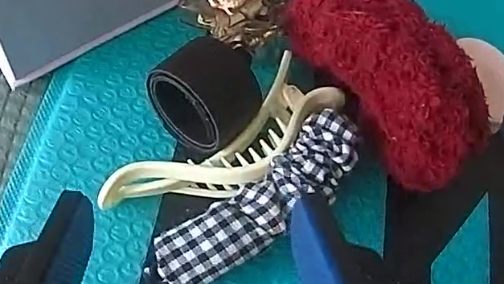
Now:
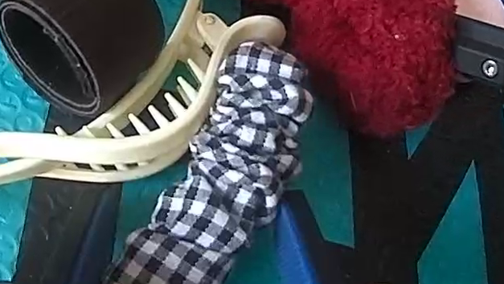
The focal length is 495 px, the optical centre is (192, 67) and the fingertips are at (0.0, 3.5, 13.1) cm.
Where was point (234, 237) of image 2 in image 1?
[278, 226]
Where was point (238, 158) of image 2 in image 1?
[297, 178]
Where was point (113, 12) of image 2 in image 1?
[231, 85]
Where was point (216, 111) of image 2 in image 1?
[295, 147]
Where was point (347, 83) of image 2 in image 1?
[387, 142]
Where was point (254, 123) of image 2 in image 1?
[315, 160]
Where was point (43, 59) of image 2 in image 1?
[180, 114]
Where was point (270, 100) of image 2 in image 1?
[330, 150]
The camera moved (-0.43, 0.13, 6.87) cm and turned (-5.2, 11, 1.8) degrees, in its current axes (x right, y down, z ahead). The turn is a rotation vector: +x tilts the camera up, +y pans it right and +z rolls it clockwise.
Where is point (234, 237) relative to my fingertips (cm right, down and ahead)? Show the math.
In image 1: (278, 226)
Lens distortion: small
Without the rotation = (278, 226) rotated by (5.2, -11, -1.8) degrees = (185, 174)
Shift in y = 174 - 237 = -63 px
Pixels from centre = 174 - 67 = 107 px
Depth = (focal length × move down - pixels from centre × move ahead) / shift = (495 × 0.13 - 107 × 6.87) / (-63) = (64.35 - 735.09) / (-63) = -670.74 / (-63) = 10.6 cm
Right of the camera ≈ 1.0 cm
Down from the camera ≈ 3.9 cm
From the fingertips = (right, down, depth) - fingertips = (1.0, 3.9, 10.6) - (0.0, 3.5, 13.1) = (1.0, 0.4, -2.5) cm
Between the fingers? yes
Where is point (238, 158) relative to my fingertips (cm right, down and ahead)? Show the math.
In image 1: (297, 178)
Lens distortion: too large to triangulate
Depth by eye ≈ 11.3 cm
Right of the camera = (x - centre x) × depth / focal length = (238 - 192) × 11.3 / 495 = 1.1 cm
Down from the camera = (y - centre y) × depth / focal length = (158 - 67) × 11.3 / 495 = 2.1 cm
From the fingertips = (right, down, depth) - fingertips = (1.1, 2.1, 11.3) - (0.0, 3.5, 13.1) = (1.1, -1.4, -1.8) cm
Between the fingers? maybe
